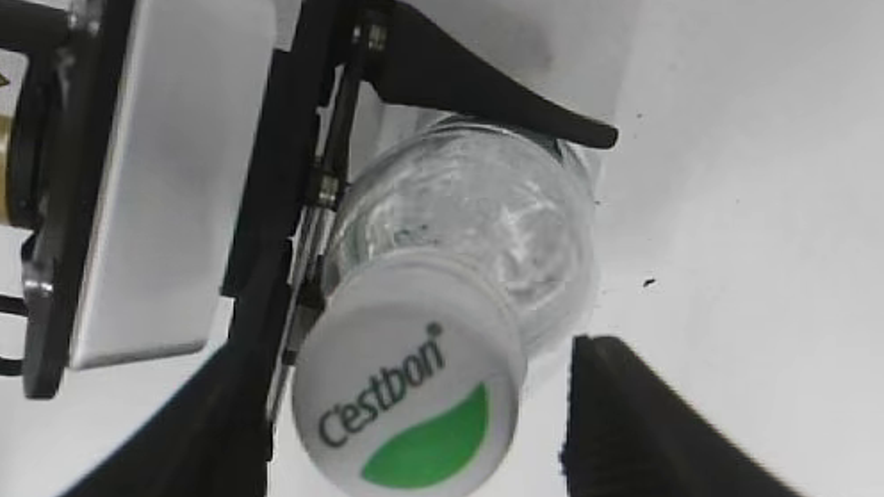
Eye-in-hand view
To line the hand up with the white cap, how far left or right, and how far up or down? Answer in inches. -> left by 0.0, up by 0.3
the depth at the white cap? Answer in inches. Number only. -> 4.6
